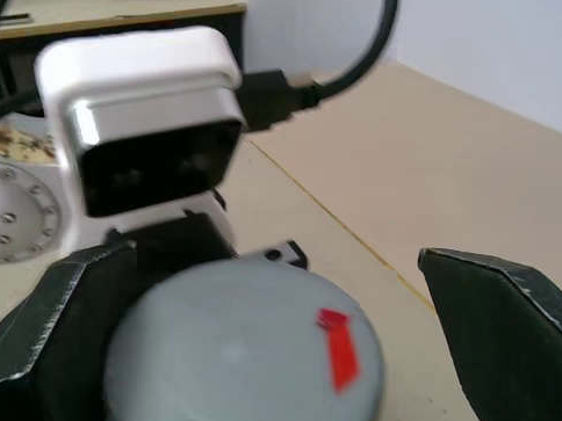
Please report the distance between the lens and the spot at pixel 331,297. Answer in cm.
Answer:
9.7cm.
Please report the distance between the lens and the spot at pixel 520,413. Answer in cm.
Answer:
7.3cm.
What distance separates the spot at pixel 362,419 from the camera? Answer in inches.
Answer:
3.1in.
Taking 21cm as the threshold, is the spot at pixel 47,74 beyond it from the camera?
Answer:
No.
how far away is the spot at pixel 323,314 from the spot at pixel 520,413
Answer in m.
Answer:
0.036m.
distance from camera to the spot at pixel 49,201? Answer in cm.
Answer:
20.3cm.
